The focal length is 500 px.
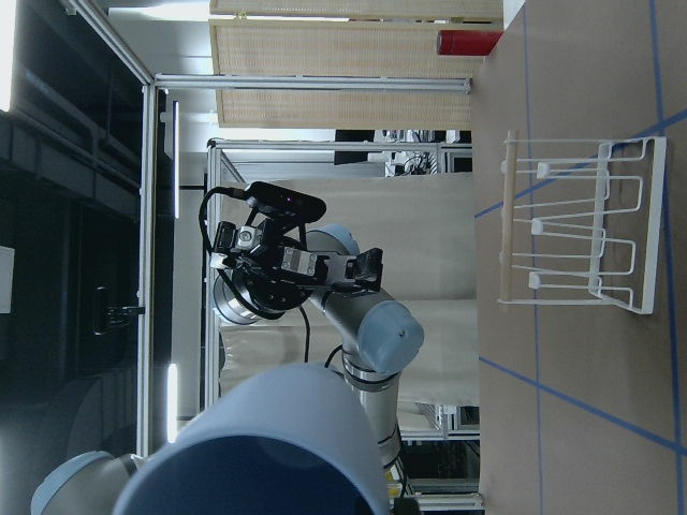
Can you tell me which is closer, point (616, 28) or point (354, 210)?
point (616, 28)

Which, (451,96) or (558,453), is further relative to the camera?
(451,96)

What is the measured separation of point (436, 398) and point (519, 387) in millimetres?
824

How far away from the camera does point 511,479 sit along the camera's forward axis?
1079 mm

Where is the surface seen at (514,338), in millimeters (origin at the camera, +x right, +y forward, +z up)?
(368, 1065, -178)

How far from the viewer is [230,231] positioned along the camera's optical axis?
49.3 centimetres

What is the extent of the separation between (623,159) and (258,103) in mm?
1475

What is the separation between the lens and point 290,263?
46.8 centimetres

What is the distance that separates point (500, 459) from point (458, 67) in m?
1.324

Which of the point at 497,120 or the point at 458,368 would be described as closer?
the point at 497,120

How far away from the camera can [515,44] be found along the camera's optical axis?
3.609 ft

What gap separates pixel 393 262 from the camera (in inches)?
76.89

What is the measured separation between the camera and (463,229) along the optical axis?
77.17 inches

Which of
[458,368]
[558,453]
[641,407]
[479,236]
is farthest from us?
[458,368]

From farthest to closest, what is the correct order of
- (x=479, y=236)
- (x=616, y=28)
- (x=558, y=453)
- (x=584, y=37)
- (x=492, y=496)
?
(x=479, y=236), (x=492, y=496), (x=558, y=453), (x=584, y=37), (x=616, y=28)

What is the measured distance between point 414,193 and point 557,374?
120.9 cm

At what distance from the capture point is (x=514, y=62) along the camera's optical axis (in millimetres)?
1101

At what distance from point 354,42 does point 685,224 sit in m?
1.514

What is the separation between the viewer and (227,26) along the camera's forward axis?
180.4cm

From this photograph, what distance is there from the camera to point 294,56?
1854mm

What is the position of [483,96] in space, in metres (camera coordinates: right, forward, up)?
(0.375, 1.328, 0.429)

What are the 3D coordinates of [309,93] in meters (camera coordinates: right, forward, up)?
(-0.130, 1.886, 0.617)

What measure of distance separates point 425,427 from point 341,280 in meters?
1.556
